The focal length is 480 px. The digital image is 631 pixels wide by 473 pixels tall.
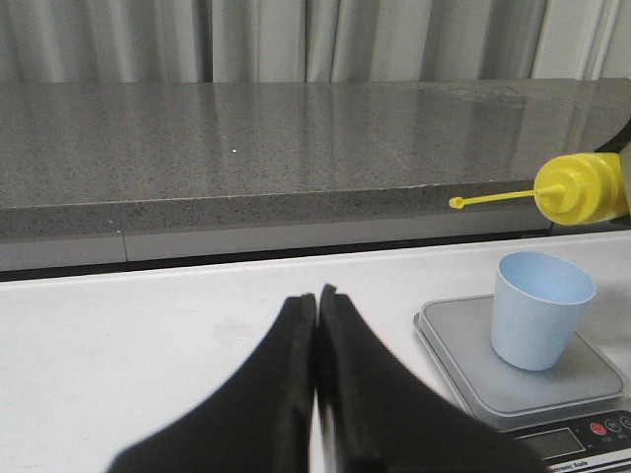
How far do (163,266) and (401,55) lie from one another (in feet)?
2.76

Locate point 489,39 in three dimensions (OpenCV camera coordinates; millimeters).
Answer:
(429, -434, 1208)

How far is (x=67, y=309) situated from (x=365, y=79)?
0.91 m

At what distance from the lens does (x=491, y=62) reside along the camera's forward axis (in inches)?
49.08

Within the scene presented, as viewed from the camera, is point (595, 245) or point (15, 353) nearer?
point (15, 353)

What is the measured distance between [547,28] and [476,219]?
788 mm

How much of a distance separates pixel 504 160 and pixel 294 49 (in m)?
0.60

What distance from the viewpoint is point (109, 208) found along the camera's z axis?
1.812 ft

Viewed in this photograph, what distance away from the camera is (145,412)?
41.3 cm

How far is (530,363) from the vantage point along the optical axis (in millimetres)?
416

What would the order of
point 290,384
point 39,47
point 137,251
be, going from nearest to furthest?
point 290,384 < point 137,251 < point 39,47

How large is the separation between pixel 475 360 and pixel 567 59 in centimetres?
108.9

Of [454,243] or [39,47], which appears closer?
[454,243]

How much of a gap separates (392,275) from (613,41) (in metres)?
1.05

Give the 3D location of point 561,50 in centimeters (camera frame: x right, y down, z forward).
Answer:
(62.0, -41.5, 123.4)

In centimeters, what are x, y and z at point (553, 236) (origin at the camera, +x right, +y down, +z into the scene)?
(35.0, 3.2, 72.0)

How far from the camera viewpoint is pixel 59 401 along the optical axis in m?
0.42

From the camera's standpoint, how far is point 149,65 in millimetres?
1100

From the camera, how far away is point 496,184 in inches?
25.34

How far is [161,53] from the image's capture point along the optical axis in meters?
1.10

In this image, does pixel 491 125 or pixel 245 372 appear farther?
pixel 491 125

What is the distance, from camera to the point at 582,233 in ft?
2.38

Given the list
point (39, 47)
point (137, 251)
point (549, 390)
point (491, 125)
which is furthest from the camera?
point (39, 47)
